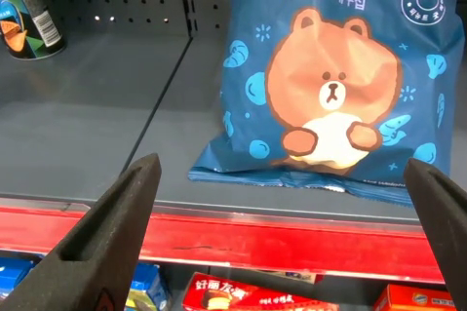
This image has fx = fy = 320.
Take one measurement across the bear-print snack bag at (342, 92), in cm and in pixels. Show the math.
Physical size ≈ 14.3 cm
Endpoints: (222, 78), (453, 105)
Size in pixels = √((453 - 222)² + (105 - 78)²) = 233 px
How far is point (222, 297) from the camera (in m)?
0.468
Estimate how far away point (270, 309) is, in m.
0.450
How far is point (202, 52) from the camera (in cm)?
36.1
